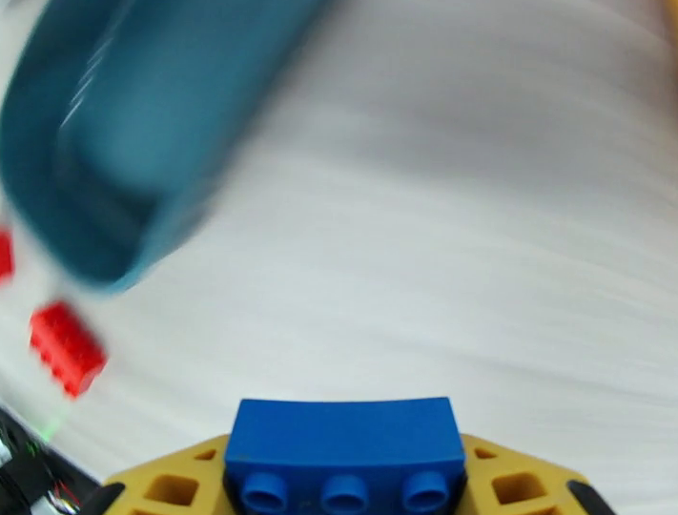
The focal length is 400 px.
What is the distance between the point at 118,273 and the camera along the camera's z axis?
0.189 metres

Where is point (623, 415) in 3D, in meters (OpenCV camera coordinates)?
(0.184, 0.103, 0.193)

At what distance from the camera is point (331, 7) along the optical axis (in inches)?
7.21

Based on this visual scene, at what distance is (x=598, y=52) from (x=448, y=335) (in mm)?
181

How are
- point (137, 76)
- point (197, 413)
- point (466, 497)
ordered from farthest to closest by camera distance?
point (197, 413)
point (137, 76)
point (466, 497)

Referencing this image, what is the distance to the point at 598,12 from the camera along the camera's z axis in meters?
0.155

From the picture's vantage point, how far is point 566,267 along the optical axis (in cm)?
18.6

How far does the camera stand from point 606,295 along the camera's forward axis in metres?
0.184

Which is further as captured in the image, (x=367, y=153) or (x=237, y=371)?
(x=237, y=371)

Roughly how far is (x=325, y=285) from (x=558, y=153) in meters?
0.141

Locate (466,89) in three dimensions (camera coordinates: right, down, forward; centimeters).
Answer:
(6.3, -8.4, 18.0)

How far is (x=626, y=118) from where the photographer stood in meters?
0.165

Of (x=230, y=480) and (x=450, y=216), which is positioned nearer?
(x=230, y=480)

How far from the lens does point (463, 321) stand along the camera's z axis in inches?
7.93

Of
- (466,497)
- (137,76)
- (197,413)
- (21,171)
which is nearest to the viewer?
(466,497)

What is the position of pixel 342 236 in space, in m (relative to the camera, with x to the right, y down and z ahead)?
(0.002, -0.011, 0.205)

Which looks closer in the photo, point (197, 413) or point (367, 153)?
point (367, 153)

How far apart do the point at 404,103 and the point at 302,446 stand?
167 mm

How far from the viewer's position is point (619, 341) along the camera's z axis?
0.187 m

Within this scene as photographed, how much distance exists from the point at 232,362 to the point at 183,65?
180mm

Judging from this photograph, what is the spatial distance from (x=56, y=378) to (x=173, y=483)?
0.823 feet

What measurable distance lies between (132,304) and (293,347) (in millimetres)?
113

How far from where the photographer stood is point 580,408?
0.647 ft
